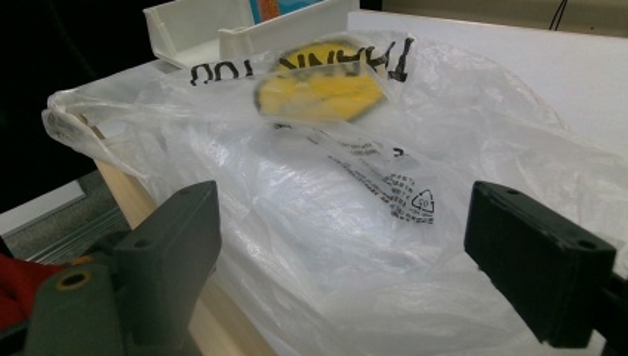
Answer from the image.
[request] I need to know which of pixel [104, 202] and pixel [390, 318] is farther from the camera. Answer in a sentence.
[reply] Comparing how far pixel [104, 202] and pixel [390, 318] are from the camera, the farther is pixel [104, 202].
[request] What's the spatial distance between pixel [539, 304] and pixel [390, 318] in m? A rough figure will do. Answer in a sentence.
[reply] A string stretched from pixel [539, 304] to pixel [390, 318] would measure 0.10 meters.
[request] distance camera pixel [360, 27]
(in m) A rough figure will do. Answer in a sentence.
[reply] The scene depth at pixel [360, 27] is 0.54 meters.
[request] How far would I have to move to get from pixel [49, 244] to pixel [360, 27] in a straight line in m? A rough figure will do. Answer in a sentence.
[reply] Measured point to point, pixel [49, 244] and pixel [360, 27] are 1.43 meters apart.
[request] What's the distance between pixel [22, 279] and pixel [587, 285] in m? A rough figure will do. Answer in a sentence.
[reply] Between pixel [22, 279] and pixel [587, 285], the distance is 0.38 meters.
